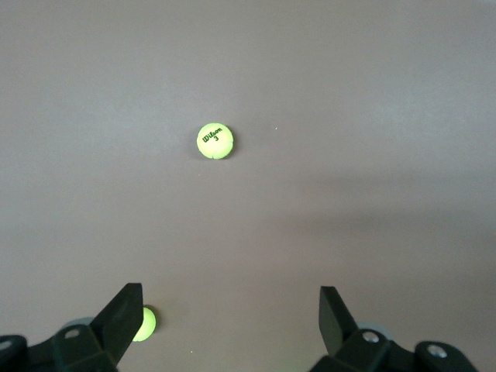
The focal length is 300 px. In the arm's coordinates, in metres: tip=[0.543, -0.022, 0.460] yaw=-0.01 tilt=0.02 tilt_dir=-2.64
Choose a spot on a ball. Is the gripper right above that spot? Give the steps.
Ball: pixel (214, 141)
Where the gripper would land: (250, 196)
Offset right in the picture ≈ -0.062 m
Offset up in the picture ≈ 0.112 m
Picture right, in the arm's axes = (cos(yaw), sin(yaw)) = (cos(-0.01), sin(-0.01)) = (1.000, -0.010)
Picture up, in the arm's axes = (-sin(yaw), cos(yaw)) = (0.010, 1.000)
Move = offset right × picture right + offset up × picture up = -0.062 × (1.000, -0.010) + 0.112 × (0.010, 1.000) = (-0.061, 0.113) m
Goal = tip + move = (0.543, -0.022) + (-0.061, 0.113) = (0.482, 0.091) m
Distance to move = √((-0.061)² + 0.113²) = 0.128 m
Lined up (within 0.02 m)? 0.128 ≥ 0.02, so no
